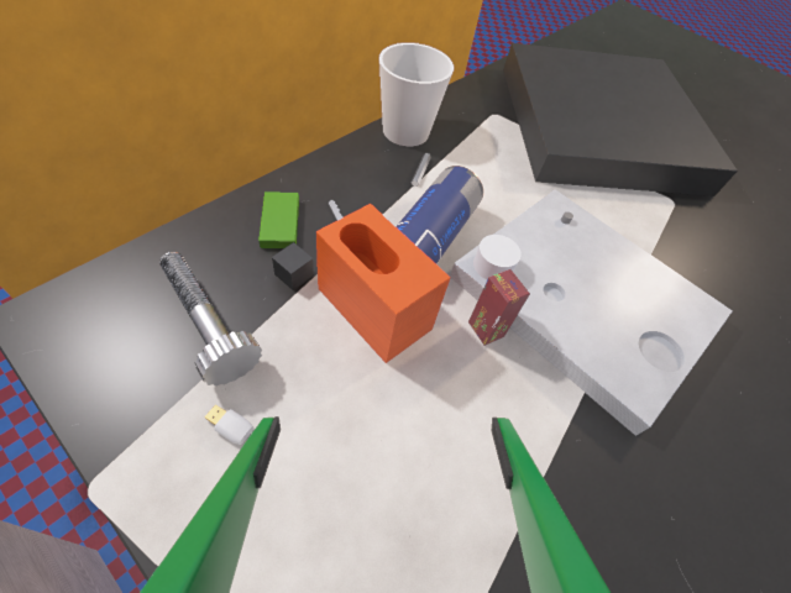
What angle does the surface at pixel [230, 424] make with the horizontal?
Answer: About 0 deg
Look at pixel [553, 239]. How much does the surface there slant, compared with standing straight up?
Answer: About 90 deg
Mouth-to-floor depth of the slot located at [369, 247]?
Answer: About 3.8 cm
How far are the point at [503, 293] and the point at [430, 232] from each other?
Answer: About 9.6 cm
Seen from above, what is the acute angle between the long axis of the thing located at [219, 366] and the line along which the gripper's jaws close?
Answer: About 53 deg
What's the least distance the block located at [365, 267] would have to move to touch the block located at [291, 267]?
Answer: About 1.5 cm
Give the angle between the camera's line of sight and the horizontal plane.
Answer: About 54 deg
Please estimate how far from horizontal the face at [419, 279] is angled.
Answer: About 0 deg
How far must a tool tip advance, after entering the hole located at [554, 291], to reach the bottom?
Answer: About 0.7 cm
